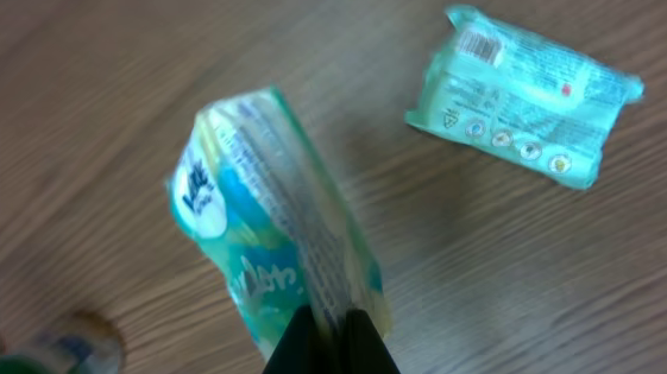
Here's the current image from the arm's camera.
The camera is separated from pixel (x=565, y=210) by 261 millimeters.
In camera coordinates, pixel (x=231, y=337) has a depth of 315 millimeters.
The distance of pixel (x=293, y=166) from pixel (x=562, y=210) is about 238 millimeters.
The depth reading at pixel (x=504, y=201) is 266 millimeters.
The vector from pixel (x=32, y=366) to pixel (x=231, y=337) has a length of 130 millimeters.
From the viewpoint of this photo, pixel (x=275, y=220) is 87 millimeters away.
